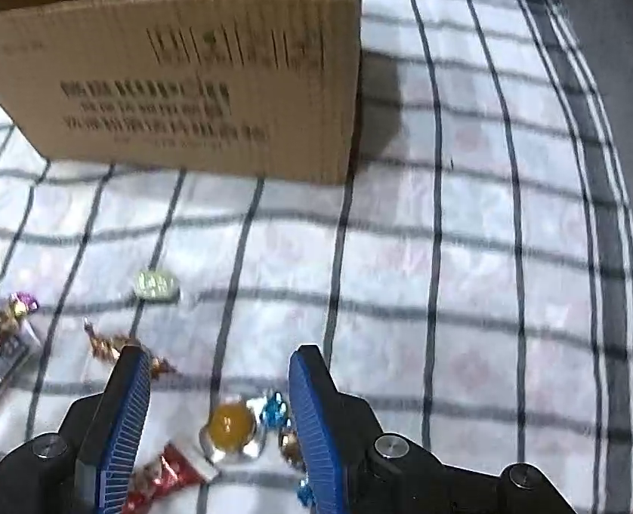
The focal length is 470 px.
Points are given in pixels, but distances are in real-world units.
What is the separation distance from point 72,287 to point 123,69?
5.91 inches

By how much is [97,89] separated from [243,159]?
100 millimetres

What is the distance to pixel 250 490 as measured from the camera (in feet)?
0.767

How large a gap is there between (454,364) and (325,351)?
77 mm

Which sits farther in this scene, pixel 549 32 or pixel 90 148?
pixel 549 32

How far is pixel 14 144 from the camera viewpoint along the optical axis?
1.071 feet

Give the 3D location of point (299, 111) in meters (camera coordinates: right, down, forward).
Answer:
(-0.007, -0.075, 0.235)

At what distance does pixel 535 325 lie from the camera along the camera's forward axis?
0.270 m

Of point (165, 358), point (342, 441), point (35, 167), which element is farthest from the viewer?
point (35, 167)

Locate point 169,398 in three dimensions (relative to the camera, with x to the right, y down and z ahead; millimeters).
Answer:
(-83, 83, 253)

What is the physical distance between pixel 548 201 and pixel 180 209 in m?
0.260

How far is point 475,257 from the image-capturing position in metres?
0.288

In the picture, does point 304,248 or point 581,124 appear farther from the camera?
point 581,124

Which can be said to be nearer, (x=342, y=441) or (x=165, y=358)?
(x=342, y=441)

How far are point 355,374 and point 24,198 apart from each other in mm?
273

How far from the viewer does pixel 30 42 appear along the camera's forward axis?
19.2cm

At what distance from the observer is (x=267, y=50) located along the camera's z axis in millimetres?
196

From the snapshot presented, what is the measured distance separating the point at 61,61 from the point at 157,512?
0.259m

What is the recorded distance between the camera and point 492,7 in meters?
0.389

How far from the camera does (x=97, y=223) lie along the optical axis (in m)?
0.297

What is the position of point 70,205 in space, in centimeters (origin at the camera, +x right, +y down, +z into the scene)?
(-17.6, -3.7, 30.2)

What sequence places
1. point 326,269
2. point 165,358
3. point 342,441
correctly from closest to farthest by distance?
point 342,441, point 165,358, point 326,269

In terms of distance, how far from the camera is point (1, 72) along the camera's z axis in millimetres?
215
